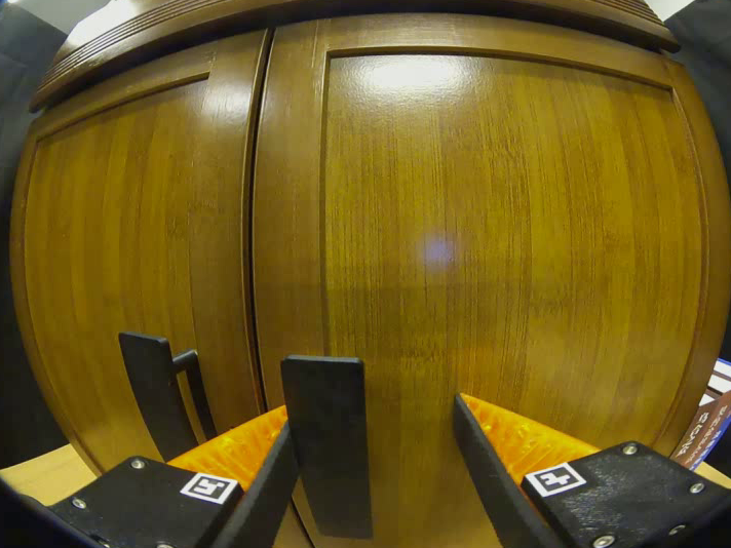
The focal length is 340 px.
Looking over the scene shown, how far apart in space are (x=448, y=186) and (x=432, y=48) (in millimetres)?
88

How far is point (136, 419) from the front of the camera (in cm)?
17.0

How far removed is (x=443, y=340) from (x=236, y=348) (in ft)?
0.320

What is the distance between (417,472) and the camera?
14.9cm

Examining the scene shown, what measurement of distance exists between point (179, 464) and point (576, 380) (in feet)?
0.588

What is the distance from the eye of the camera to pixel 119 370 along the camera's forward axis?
0.167 m

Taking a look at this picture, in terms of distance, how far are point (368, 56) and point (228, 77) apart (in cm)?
7.9

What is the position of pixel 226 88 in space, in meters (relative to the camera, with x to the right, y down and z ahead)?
(-0.077, -0.113, 0.141)

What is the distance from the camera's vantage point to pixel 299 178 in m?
0.141

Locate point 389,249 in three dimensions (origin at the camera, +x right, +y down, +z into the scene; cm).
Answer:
(1.0, -1.2, 14.1)

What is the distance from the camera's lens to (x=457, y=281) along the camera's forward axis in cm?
13.9

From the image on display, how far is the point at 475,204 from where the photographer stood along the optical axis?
135 millimetres

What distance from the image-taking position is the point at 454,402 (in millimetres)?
142

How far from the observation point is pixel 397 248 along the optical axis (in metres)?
0.141

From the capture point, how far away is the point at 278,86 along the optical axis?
13.8 cm

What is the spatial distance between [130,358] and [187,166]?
0.115 meters

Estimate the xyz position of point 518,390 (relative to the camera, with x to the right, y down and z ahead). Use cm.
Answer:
(7.5, 6.7, 14.0)

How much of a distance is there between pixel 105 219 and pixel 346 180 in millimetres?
161
